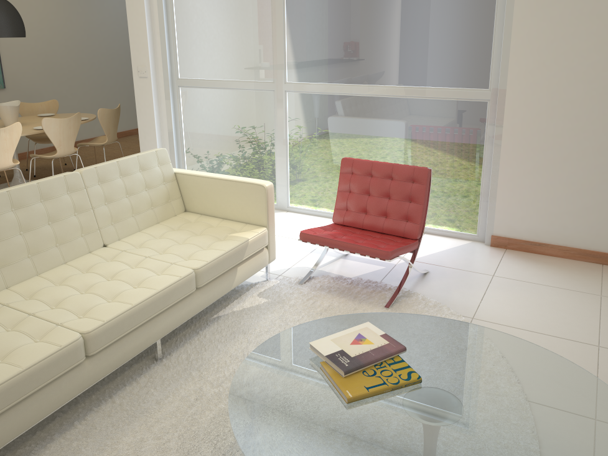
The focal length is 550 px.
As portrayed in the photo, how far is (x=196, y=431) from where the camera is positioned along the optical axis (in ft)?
8.30

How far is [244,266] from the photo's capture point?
3617 millimetres

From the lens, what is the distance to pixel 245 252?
141 inches

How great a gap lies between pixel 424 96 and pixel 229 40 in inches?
79.1

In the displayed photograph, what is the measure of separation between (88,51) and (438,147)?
21.1ft

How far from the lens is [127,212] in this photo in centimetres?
366

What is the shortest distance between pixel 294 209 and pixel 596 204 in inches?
105

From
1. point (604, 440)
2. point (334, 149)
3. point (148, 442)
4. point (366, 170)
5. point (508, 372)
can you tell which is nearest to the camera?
point (604, 440)

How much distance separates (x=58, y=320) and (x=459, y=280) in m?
2.65

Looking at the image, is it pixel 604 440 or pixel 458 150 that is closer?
pixel 604 440

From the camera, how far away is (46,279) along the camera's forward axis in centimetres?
304

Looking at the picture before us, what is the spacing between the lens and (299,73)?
501 cm

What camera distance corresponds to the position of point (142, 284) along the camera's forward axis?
300cm

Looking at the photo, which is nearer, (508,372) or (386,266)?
(508,372)

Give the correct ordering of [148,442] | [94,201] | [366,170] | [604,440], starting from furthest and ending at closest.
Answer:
[366,170], [94,201], [148,442], [604,440]

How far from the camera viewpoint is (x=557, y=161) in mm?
4147

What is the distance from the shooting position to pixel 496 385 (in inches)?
85.8

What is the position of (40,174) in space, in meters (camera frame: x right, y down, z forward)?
(-3.42, -0.69, 7.10)

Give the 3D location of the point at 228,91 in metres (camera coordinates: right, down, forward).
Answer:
(-0.76, -1.36, 5.44)

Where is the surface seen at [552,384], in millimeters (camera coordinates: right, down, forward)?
(964, 607, 2179)

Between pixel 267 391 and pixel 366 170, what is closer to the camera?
pixel 267 391

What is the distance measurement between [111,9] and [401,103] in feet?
20.7

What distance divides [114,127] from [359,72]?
3414 mm
